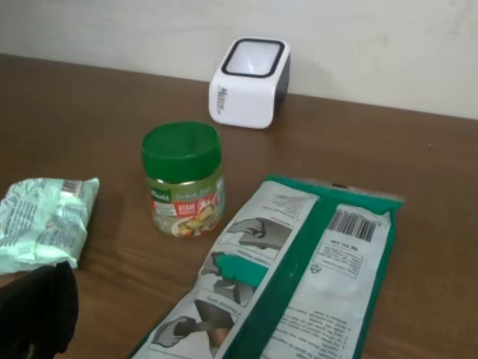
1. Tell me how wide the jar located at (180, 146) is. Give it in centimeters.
About 6 centimeters.
